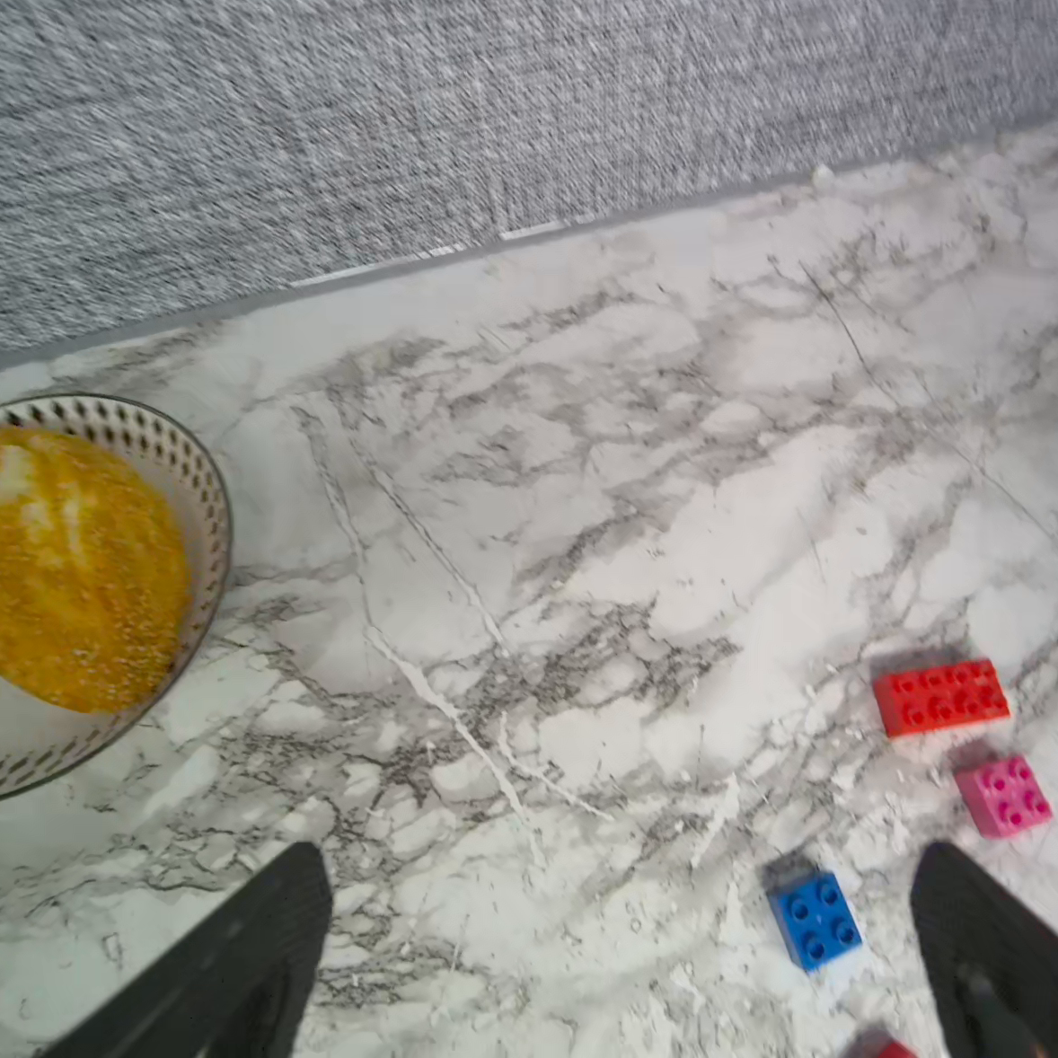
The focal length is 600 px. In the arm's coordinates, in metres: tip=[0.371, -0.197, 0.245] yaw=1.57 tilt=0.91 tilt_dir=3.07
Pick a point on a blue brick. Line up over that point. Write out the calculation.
Blue brick: at (817, 921)
Where the gripper would land: (571, 842)
Error right in the picture ≈ 0.115 m
Error up in the picture ≈ -0.032 m
Picture right, in the arm's axes = (cos(yaw), sin(yaw)) = (cos(1.57), sin(1.57)) = (0.001, 1.000)
Picture up, in the arm's axes = (-sin(yaw), cos(yaw)) = (-1.000, 0.001)
Move = error right · picture right + error up · picture up = 0.115 · (0.001, 1.000) + (-0.032) · (-1.000, 0.001) = (0.032, 0.115) m
New position = tip + move = (0.371, -0.197) + (0.032, 0.115) = (0.403, -0.082) m
Distance to move = √(0.032² + 0.115²) = 0.119 m
Lined up before the move (within 0.02 m)? 0.119 ≥ 0.02, so no
